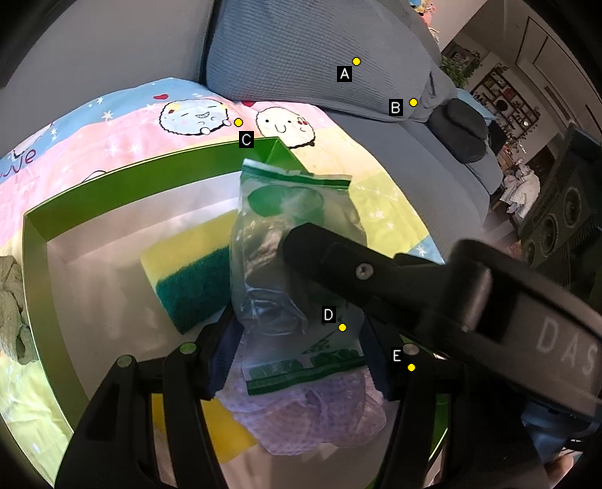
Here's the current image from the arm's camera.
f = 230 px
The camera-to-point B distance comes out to 57.5 cm.
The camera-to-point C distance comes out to 28.7 cm.
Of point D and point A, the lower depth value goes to point D.
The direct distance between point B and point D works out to 77.1 cm.
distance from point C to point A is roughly 27.3 cm
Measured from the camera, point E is 6.5 cm away.
